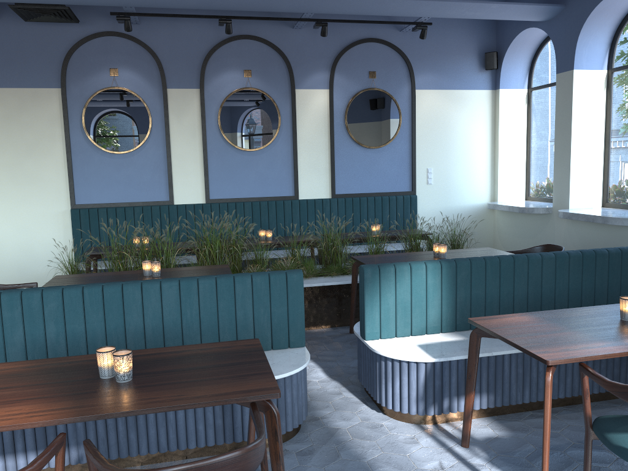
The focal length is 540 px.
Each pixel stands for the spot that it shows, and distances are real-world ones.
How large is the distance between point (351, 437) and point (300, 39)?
5.77 m

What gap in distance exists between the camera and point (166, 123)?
7196 millimetres

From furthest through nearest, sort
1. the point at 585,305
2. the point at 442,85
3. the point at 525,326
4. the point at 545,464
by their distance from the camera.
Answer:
1. the point at 442,85
2. the point at 585,305
3. the point at 525,326
4. the point at 545,464

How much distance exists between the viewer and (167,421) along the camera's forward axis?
297cm

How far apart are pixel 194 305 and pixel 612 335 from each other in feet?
7.50

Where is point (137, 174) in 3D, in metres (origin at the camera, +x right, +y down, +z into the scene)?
(-2.34, -0.81, 7.21)

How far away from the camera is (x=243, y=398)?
205 centimetres

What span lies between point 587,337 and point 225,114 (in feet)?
18.9

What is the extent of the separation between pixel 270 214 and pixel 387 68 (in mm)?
2682

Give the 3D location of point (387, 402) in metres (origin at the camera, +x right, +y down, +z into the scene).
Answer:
(0.47, 1.05, 3.42)

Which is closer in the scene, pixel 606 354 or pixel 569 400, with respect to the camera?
pixel 606 354

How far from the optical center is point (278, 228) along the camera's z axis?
25.1 ft

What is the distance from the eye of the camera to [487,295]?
3768 mm

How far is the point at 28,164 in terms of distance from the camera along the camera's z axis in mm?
6907

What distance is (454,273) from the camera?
12.1 feet

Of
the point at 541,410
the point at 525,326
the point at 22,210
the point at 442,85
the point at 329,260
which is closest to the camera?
the point at 525,326

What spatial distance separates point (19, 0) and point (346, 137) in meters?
4.25

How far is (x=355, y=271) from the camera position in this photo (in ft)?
16.9

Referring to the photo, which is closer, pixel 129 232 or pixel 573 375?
pixel 573 375

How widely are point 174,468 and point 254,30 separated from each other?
676 centimetres

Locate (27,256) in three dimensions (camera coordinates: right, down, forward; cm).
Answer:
(-370, 27, 703)

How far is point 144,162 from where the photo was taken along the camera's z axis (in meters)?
7.21

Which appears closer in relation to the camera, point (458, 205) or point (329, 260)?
point (329, 260)
